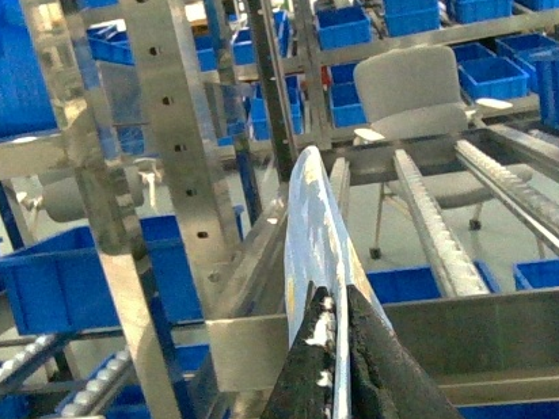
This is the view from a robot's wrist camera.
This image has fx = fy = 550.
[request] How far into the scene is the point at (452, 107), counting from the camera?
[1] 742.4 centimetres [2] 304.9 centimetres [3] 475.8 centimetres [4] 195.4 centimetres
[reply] [4] 195.4 centimetres
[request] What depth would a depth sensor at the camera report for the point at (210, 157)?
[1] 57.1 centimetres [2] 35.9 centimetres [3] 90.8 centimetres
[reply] [1] 57.1 centimetres
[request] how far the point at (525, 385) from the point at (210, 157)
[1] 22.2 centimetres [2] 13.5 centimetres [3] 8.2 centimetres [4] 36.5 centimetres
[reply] [4] 36.5 centimetres
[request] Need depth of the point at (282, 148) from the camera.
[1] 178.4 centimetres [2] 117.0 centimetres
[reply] [2] 117.0 centimetres
